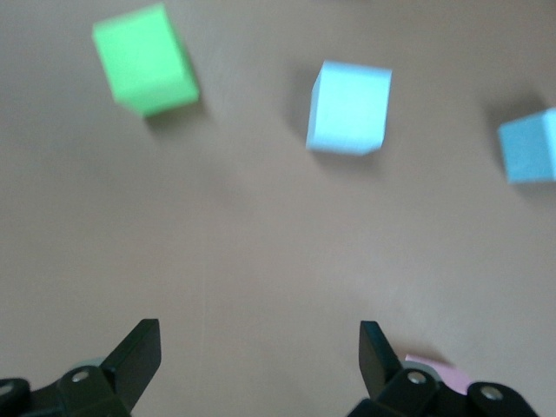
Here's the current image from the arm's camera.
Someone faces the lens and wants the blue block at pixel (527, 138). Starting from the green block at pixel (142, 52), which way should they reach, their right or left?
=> left
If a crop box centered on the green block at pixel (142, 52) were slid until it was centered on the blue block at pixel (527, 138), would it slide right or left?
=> right
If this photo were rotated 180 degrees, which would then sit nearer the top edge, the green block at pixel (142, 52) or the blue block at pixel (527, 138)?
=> the blue block
